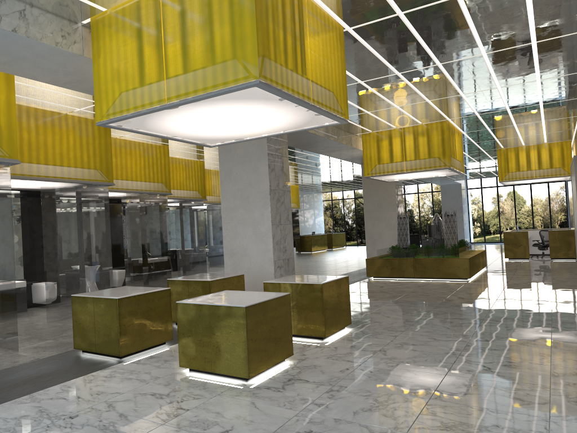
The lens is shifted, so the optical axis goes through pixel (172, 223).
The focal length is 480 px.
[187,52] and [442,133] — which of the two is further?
[442,133]

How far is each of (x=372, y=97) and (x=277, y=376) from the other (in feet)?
32.3

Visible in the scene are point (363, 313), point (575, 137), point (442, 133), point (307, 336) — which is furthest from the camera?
point (575, 137)

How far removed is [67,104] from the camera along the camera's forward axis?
13.1 meters

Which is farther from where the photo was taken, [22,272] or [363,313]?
[22,272]

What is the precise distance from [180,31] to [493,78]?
1033cm

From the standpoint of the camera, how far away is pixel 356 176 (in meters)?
36.3

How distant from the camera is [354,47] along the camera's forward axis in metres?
9.87

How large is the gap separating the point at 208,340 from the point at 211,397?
1.01m

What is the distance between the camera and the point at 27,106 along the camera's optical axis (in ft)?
41.9

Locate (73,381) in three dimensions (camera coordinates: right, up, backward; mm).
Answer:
(-1555, -2490, -7576)

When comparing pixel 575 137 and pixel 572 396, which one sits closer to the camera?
pixel 572 396

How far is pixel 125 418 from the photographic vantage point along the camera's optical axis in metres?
5.97

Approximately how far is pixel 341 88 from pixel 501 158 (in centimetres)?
2231

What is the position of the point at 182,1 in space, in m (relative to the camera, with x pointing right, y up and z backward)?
(0.17, 3.18, -6.87)

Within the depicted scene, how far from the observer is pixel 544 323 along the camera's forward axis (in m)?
10.1

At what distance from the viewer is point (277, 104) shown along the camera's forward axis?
735 centimetres

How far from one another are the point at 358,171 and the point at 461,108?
17.3 m

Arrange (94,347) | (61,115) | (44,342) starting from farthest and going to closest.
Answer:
(61,115) → (44,342) → (94,347)

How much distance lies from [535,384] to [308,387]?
117 inches

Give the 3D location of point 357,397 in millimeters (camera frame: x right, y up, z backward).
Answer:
(2421, -2272, -6286)

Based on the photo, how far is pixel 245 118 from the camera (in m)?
8.17

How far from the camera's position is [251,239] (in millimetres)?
13773
